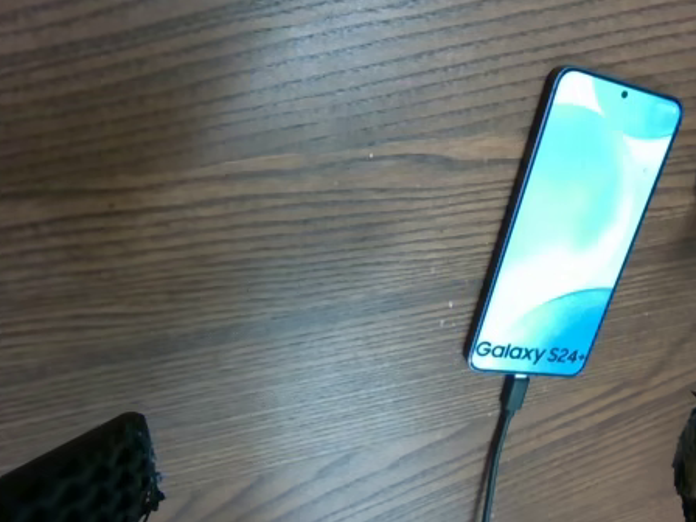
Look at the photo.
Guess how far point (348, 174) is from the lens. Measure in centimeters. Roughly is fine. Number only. 22
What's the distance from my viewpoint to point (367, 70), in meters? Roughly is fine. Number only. 0.21
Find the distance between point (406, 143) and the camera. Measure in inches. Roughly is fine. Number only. 9
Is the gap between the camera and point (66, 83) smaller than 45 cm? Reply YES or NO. YES.
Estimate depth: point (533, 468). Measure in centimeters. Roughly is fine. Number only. 31
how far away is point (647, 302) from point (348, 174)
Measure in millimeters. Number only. 197
